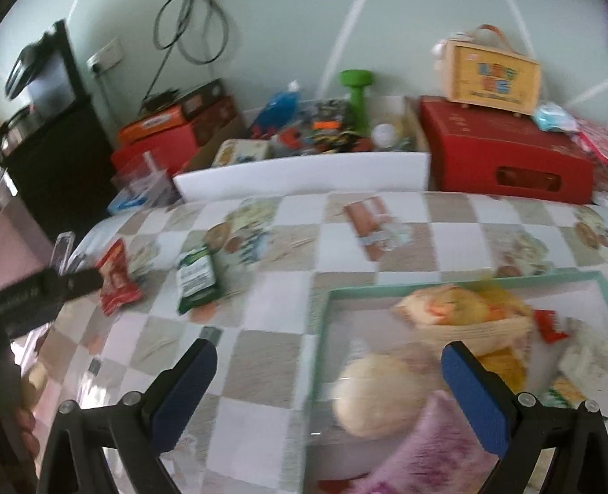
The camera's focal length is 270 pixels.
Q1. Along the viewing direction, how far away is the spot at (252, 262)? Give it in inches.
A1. 11.5 in

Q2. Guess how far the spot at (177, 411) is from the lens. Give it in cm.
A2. 6.8 cm

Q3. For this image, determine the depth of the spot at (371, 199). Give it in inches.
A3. 12.8 in

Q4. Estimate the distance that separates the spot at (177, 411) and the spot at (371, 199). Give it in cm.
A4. 30.5 cm

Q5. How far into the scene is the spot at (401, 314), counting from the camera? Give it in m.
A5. 0.205 m

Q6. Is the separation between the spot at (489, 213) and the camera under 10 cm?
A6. no

